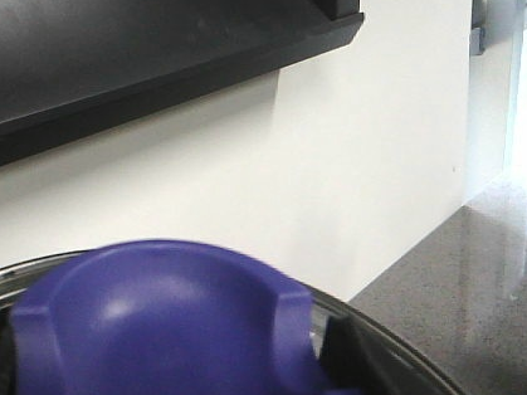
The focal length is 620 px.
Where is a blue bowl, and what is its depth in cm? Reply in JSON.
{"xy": [172, 386], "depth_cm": 11.1}
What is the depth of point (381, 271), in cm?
73.0
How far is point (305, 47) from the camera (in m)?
0.431
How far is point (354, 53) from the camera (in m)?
0.601
